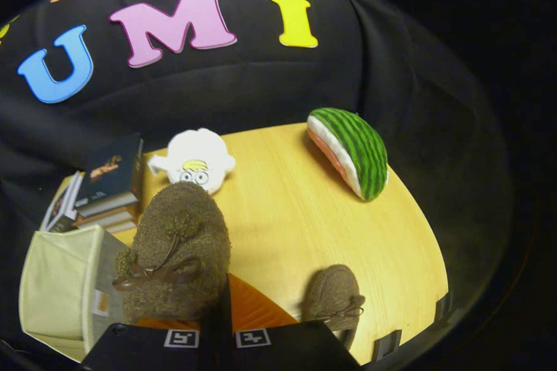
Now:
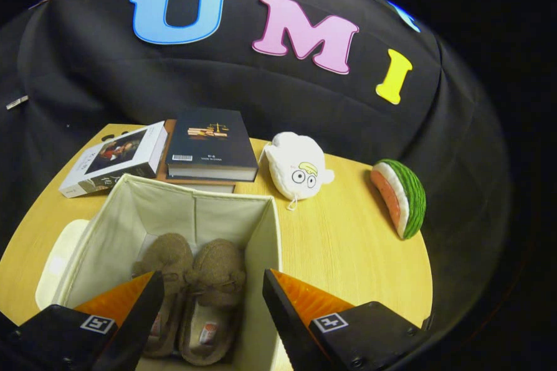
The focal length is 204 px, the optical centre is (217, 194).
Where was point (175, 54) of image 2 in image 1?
[78, 102]
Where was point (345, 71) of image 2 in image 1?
[232, 39]
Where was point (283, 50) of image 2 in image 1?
[157, 53]
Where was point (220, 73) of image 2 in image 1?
[118, 101]
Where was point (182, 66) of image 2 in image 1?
[89, 110]
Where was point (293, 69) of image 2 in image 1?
[179, 64]
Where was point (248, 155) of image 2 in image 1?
[129, 179]
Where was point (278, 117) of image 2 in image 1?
[193, 115]
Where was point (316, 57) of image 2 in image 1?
[193, 42]
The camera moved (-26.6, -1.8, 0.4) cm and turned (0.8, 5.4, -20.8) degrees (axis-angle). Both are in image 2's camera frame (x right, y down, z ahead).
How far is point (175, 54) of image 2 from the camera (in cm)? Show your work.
In image 1: (78, 102)
Lens distortion: too large to triangulate
Depth by eye: about 52.8 cm
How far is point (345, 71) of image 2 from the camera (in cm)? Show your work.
In image 1: (232, 39)
Lens distortion: too large to triangulate
Depth by eye: about 50.8 cm
